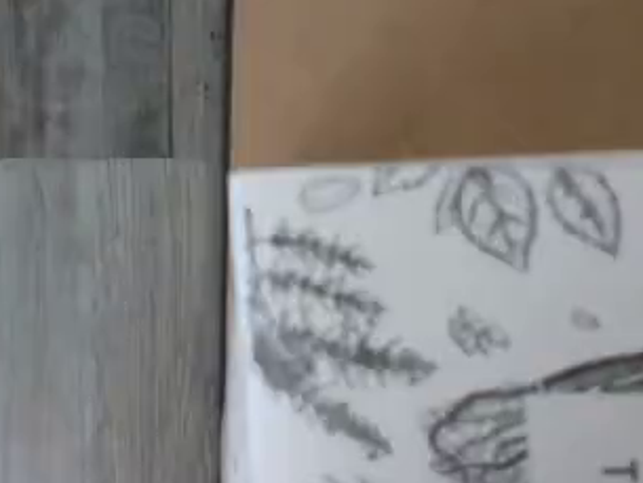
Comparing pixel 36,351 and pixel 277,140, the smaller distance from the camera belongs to pixel 277,140.
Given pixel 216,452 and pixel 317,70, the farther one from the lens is pixel 216,452.
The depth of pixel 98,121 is 0.369 m.
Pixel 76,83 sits 0.369 m from the camera.
